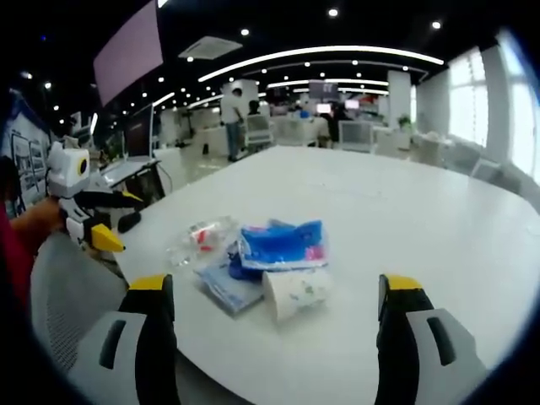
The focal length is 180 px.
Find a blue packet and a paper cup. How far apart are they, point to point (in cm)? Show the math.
Blue packet: at (281, 243), depth ≈ 27.9 cm
Paper cup: at (295, 292), depth ≈ 19.0 cm
Difference in the image plane ≈ 4.2 cm
Depth difference = 27.9 − 19.0 = 8.9 cm
Distance = √(difference in the image plane² + depth difference²) = √(4.2² + 8.9²) = 9.8 cm
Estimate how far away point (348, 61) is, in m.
3.49
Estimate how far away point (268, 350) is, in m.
0.17
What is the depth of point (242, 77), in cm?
469.8
